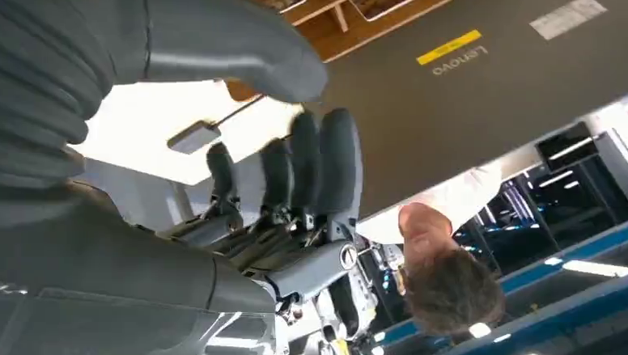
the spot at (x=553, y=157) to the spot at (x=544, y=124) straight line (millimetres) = 2816
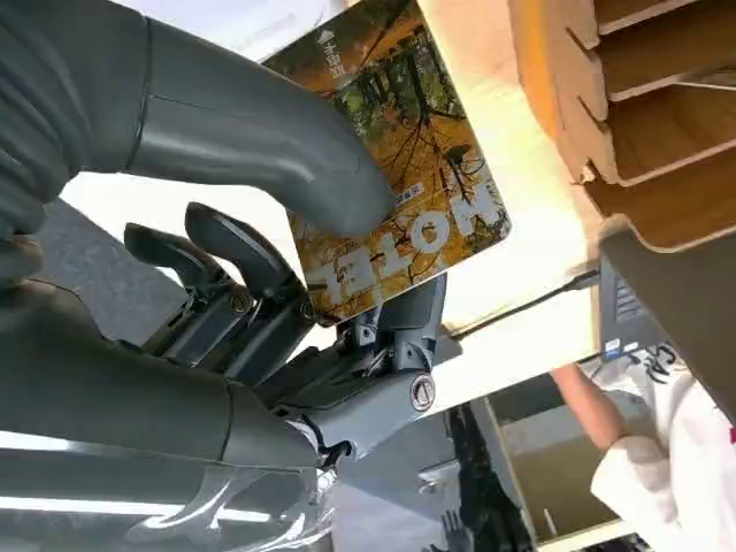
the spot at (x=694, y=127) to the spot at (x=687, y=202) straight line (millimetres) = 31
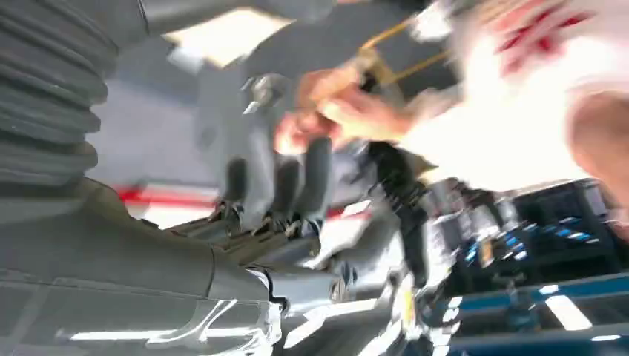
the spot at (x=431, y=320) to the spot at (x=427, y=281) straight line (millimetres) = 283
